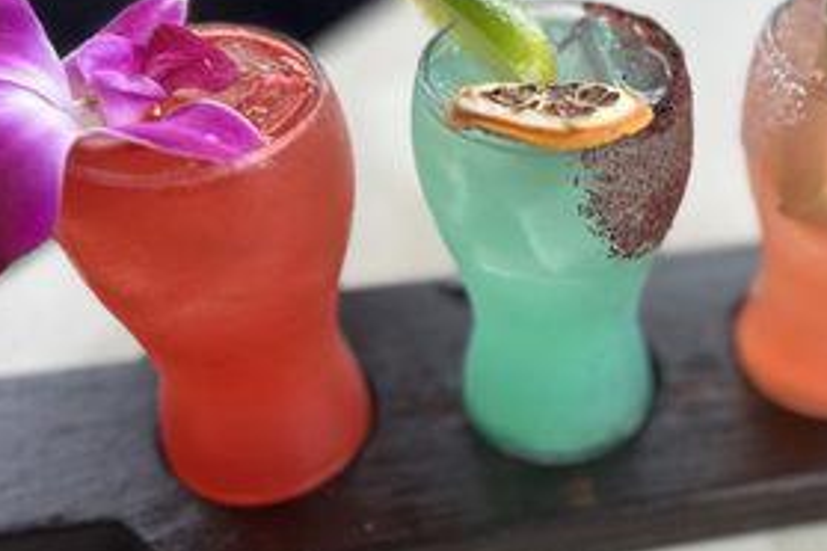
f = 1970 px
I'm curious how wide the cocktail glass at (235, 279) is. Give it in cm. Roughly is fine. 6 cm
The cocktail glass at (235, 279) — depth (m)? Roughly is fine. 0.44 m
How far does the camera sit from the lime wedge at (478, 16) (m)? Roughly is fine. 0.44 m
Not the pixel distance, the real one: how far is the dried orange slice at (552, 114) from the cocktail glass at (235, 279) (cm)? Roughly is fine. 8 cm
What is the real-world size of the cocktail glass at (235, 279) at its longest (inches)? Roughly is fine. 4 in
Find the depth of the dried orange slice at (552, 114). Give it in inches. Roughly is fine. 17 in
